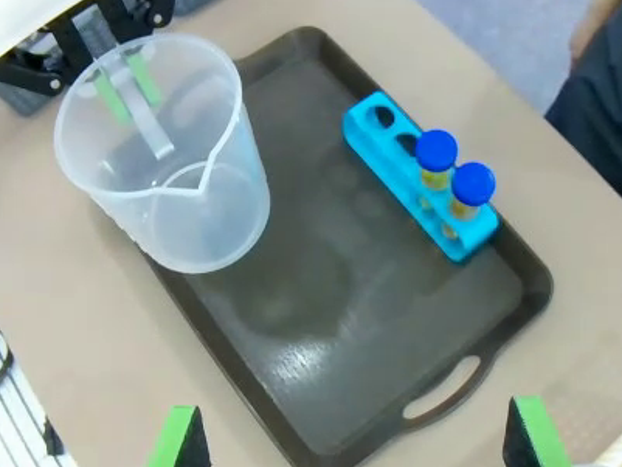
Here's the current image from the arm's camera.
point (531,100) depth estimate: 1621 millimetres
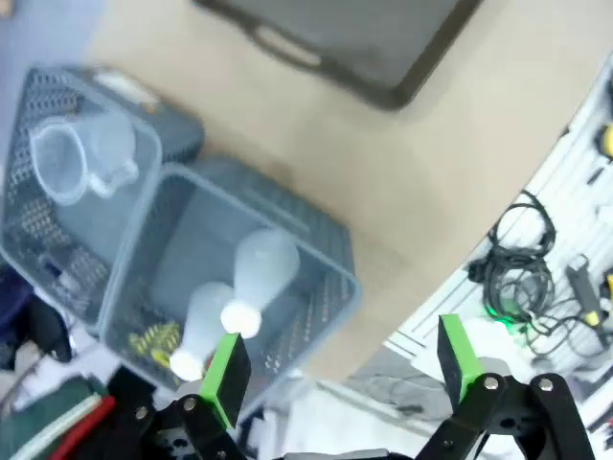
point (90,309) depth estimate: 417 millimetres
